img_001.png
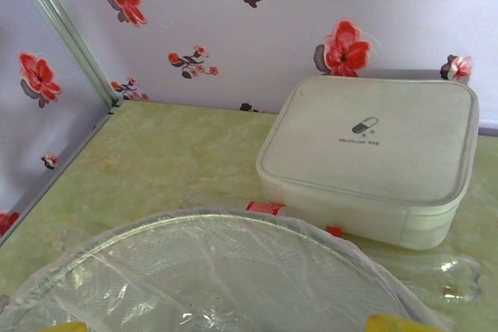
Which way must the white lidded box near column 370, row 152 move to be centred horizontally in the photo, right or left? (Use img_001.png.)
left
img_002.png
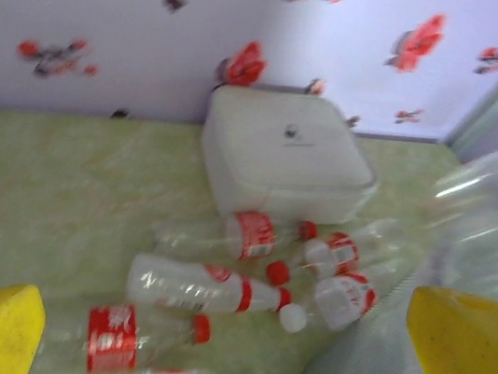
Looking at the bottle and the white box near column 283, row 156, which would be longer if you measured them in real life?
the white box
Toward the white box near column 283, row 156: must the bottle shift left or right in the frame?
right
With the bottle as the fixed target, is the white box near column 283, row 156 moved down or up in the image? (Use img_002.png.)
down
